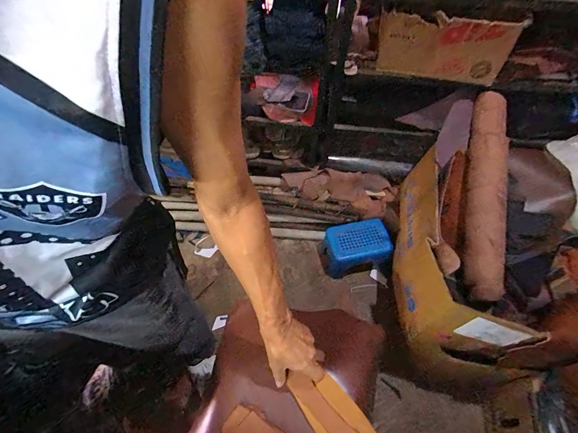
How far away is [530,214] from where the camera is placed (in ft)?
3.36

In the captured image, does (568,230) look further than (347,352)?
No

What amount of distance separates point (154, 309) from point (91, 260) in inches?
10.84

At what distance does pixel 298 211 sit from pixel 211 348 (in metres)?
0.70

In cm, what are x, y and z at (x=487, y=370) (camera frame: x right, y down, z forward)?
(60.4, 46.9, 92.3)

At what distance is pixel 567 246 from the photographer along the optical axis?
0.98m

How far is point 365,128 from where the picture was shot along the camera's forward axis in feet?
4.09

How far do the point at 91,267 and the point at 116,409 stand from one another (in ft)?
3.10

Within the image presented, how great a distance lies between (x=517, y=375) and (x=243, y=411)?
788 mm

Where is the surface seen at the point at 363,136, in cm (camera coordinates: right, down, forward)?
(33.0, -35.3, 135.4)

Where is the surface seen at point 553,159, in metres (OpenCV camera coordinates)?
(0.919, -0.198, 1.056)

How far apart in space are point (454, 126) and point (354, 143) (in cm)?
41.1

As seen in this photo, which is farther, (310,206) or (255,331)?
(310,206)

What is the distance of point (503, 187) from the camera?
3.183ft

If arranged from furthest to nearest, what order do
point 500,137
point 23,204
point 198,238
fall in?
1. point 198,238
2. point 500,137
3. point 23,204

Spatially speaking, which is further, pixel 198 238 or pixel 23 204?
pixel 198 238

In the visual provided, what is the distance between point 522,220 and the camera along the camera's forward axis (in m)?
1.05

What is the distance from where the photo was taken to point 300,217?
1.45m

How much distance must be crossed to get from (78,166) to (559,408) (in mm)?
1108

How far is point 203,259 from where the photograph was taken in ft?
4.50

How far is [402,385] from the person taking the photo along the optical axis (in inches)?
45.08

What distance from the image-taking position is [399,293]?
48.42 inches

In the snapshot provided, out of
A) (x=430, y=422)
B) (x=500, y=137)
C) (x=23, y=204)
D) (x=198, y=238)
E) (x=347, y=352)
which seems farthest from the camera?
(x=198, y=238)
